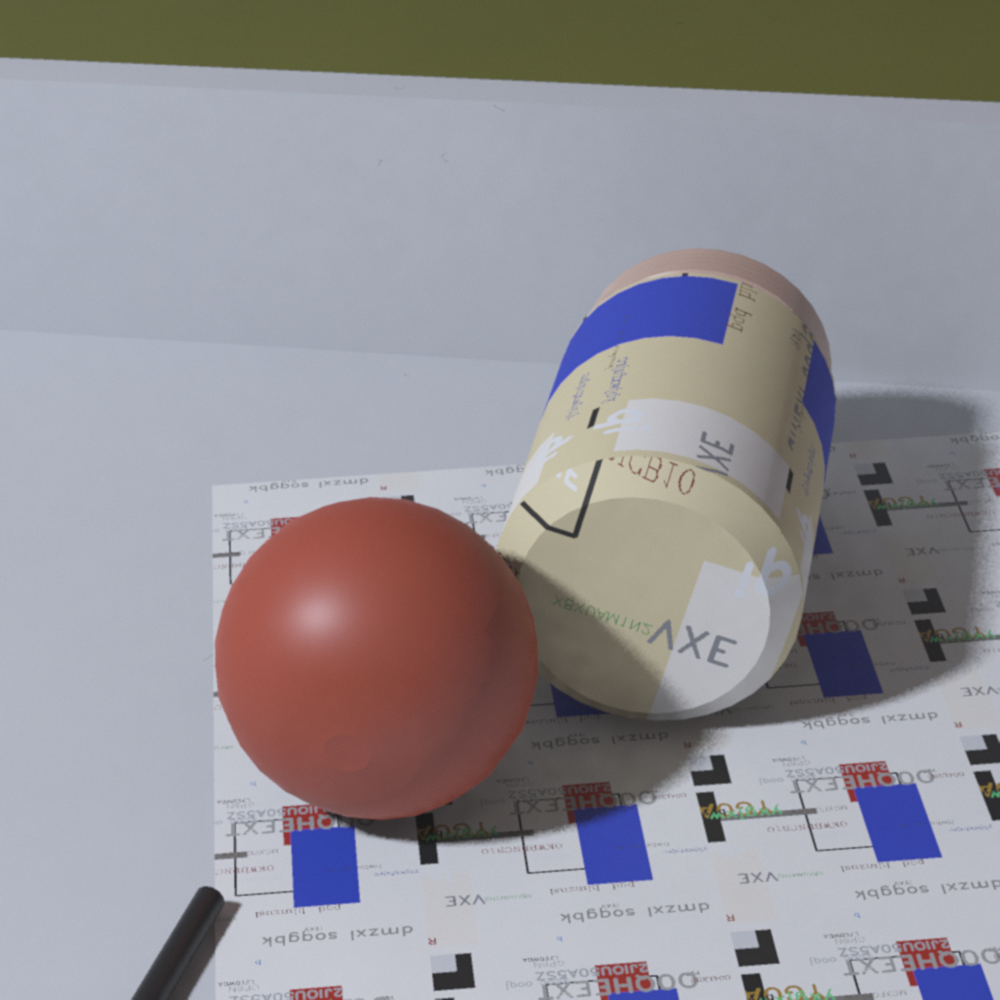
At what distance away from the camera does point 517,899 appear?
1.829ft

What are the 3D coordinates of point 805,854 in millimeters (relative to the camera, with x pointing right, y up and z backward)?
(60, -69, -567)

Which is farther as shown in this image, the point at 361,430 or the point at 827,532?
the point at 361,430

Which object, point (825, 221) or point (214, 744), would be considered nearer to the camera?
point (214, 744)

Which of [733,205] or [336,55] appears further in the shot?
[336,55]

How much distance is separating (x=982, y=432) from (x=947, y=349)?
26mm

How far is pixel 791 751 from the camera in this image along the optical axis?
59.7cm

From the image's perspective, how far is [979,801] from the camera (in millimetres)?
580

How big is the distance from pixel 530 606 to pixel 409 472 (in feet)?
0.38

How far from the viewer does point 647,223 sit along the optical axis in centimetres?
72.1

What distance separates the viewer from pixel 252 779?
23.37 inches

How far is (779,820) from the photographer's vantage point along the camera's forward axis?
1.892 ft

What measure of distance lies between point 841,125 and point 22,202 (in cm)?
21.3

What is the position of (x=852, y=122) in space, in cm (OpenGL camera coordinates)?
(8.5, 9.1, -69.8)

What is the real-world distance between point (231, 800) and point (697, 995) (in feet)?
0.36

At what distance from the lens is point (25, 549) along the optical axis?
0.67 meters

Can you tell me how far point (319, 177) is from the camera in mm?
731
